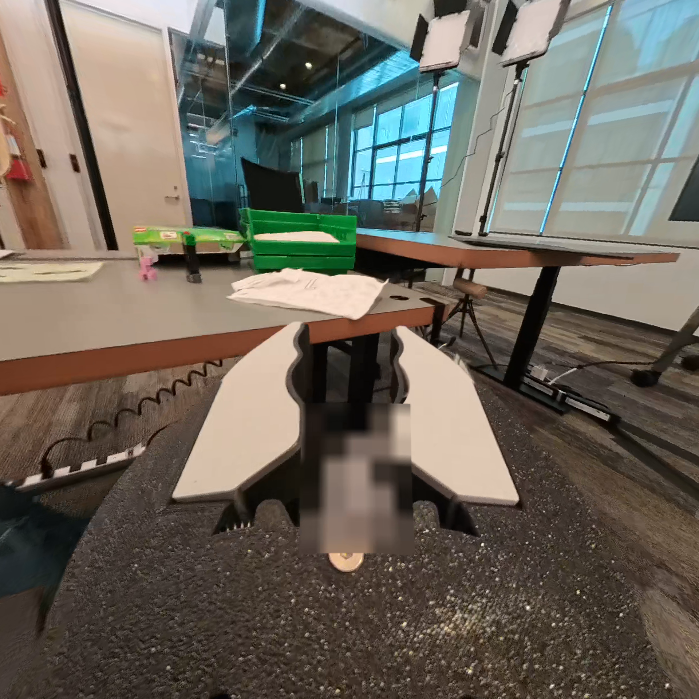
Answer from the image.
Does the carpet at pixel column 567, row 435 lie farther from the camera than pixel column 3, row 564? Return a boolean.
True
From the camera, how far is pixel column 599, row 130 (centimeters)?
296 cm
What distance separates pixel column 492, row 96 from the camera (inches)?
137 in
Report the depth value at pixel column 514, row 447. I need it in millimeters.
72 mm
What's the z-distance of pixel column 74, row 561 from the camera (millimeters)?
52 mm
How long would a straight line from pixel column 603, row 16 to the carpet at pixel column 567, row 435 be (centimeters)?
413 cm
